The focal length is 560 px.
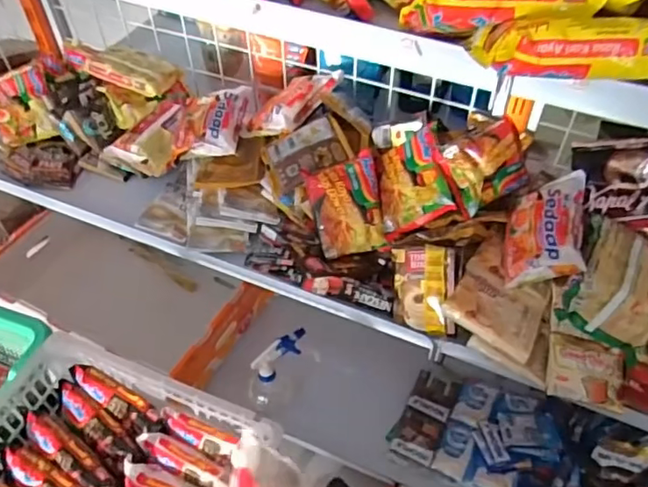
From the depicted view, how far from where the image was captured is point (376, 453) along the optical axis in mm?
1095

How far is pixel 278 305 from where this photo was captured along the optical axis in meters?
1.145

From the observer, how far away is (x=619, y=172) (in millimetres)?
702

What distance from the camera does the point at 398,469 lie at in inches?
39.15

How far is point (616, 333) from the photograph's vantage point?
641mm

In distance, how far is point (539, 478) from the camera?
3.081 feet

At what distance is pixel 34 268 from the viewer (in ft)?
4.041

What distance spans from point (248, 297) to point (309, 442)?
0.312 metres

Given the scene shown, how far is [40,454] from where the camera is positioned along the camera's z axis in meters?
0.630

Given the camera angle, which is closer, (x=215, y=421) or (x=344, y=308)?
(x=215, y=421)

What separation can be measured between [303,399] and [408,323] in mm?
452

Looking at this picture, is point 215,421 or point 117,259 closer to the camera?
point 215,421

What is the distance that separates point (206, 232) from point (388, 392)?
512mm

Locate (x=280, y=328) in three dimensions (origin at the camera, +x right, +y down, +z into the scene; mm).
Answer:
(-86, 168, 1111)

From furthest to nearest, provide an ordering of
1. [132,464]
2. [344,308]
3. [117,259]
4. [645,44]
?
1. [117,259]
2. [344,308]
3. [132,464]
4. [645,44]

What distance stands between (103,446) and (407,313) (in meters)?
0.395

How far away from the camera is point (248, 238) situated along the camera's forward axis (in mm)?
838

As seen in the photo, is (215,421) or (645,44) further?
(215,421)

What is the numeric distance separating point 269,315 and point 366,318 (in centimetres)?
42.3

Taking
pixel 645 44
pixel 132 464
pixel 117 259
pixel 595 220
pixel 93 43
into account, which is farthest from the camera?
pixel 117 259

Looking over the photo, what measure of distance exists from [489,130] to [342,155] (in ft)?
0.667

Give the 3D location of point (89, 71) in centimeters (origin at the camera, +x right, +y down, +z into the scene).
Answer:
(-40.7, -29.9, 99.4)

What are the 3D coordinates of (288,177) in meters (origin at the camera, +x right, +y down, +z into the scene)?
(-0.049, -0.092, 0.788)
